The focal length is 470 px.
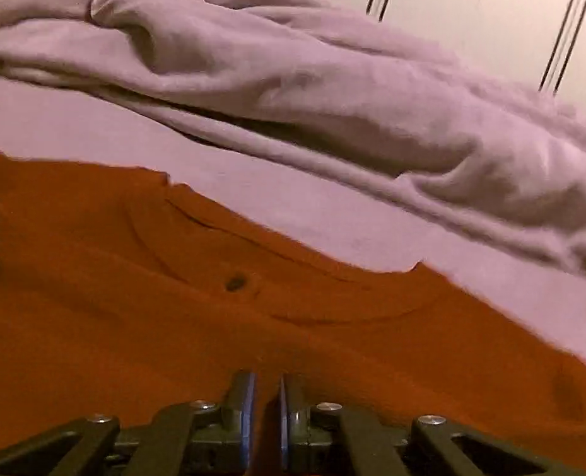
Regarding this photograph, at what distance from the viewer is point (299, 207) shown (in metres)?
0.338

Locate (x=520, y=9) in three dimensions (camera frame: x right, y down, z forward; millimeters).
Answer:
(968, -979, 1657)

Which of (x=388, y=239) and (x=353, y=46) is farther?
(x=353, y=46)

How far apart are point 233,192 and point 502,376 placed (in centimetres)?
21.7

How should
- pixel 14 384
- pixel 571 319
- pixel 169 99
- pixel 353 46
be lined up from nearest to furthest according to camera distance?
pixel 14 384, pixel 571 319, pixel 169 99, pixel 353 46

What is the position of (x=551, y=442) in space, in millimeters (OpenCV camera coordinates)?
(111, 84, 164)

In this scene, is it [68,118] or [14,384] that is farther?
[68,118]

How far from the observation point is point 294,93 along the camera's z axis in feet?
1.395

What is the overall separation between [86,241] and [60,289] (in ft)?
0.156

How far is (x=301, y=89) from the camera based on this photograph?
1.395 feet

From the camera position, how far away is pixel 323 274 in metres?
0.251

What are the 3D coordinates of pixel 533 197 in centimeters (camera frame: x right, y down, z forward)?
(22.6, -4.1, 40.0)

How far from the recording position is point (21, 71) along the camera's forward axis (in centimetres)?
47.6

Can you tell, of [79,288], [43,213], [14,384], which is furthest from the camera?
[43,213]

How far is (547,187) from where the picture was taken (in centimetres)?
39.8

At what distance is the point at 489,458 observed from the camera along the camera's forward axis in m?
0.075

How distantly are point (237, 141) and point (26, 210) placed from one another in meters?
0.230

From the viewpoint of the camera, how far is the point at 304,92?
1.392 feet

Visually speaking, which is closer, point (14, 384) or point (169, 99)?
point (14, 384)

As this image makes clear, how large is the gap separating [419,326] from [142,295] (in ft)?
0.443

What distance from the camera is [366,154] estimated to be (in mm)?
422

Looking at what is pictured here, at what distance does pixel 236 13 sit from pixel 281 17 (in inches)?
9.32

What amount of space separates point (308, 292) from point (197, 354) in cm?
8.7
